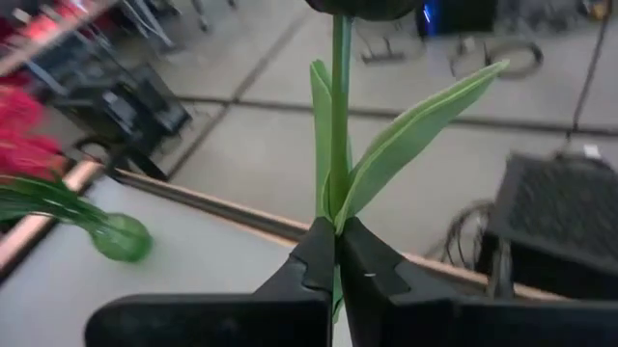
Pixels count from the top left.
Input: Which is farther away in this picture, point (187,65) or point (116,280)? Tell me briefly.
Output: Looks like point (187,65).
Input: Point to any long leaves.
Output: (406,125)
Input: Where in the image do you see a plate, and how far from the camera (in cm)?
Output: No plate in view, so I can't say.
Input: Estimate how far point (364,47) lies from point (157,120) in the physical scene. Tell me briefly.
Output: About 157 centimetres apart.
